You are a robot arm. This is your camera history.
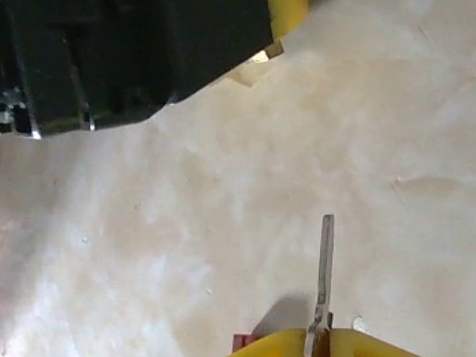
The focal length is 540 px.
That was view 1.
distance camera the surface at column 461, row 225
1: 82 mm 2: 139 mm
2
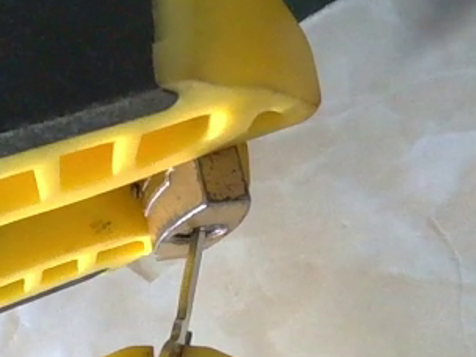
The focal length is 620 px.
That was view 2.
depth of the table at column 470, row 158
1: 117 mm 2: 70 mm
1
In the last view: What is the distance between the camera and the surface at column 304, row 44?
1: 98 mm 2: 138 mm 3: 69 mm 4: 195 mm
1
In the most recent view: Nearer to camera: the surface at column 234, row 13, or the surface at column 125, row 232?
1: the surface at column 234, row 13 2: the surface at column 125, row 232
1
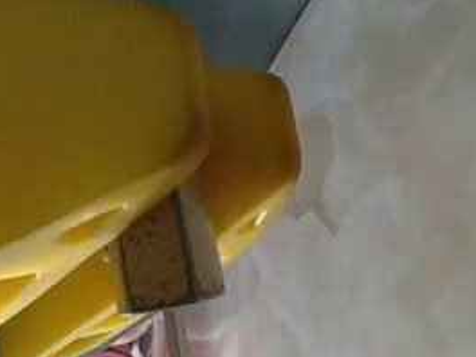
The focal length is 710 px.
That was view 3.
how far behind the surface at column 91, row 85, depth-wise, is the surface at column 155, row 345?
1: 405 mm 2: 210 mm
1
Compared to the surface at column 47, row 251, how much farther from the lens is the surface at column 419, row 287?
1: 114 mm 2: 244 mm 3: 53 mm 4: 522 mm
3
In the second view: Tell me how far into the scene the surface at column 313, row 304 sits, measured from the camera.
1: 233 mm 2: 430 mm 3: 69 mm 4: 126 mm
4
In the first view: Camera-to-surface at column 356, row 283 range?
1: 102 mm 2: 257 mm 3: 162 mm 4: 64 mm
3
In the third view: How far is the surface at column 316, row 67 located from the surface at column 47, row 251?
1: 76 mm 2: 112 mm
2
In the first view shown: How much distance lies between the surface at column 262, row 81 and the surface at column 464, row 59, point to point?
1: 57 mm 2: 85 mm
2
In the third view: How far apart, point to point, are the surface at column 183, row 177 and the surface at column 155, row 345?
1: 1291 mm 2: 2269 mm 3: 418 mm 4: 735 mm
3
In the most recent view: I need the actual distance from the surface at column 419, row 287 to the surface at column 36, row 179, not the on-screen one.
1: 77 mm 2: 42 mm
1
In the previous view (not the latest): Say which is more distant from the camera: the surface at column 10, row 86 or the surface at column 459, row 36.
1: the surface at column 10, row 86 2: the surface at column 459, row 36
2
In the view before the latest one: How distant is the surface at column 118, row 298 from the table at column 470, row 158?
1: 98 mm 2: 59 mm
1
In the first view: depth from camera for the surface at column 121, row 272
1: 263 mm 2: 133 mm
1
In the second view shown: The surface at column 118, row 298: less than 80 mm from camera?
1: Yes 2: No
2
